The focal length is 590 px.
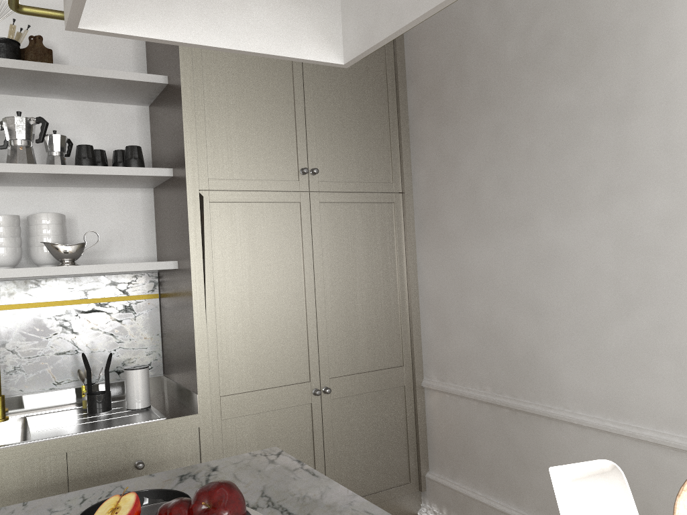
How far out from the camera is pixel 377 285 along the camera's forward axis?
2671 mm

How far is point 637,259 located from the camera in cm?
180

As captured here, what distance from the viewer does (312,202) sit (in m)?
2.51

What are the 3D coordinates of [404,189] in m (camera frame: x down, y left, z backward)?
(-0.31, -0.28, -2.73)

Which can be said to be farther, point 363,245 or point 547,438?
point 363,245

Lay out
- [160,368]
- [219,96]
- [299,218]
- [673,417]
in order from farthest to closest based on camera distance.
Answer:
[160,368] → [299,218] → [219,96] → [673,417]

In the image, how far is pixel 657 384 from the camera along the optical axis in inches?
69.4

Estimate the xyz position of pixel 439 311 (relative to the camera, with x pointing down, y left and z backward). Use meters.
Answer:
(0.24, -0.42, -2.63)

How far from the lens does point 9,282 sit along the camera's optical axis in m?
2.38

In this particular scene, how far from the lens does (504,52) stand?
87.8 inches

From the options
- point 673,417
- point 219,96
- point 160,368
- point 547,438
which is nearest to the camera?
point 673,417

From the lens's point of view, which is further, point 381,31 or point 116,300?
point 116,300

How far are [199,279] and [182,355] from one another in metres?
0.35

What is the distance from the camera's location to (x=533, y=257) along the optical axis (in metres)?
2.15

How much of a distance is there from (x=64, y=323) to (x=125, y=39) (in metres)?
1.27

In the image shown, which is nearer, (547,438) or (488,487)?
(547,438)

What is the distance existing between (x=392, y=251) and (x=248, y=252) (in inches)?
27.5

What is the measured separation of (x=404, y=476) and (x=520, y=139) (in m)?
1.57

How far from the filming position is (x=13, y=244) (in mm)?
2257

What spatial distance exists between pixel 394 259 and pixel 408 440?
0.83 metres

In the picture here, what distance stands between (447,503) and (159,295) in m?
1.57

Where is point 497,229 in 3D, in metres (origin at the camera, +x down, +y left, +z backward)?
(-0.11, -0.59, -2.30)

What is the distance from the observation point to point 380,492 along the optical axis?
8.62ft
